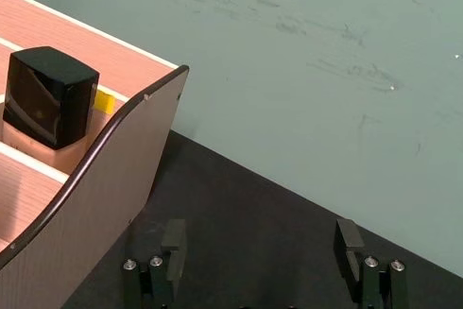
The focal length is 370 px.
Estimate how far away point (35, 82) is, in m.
0.18
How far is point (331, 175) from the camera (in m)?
0.42
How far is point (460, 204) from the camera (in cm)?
38.5
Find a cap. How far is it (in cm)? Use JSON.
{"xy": [51, 87], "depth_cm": 17.9}
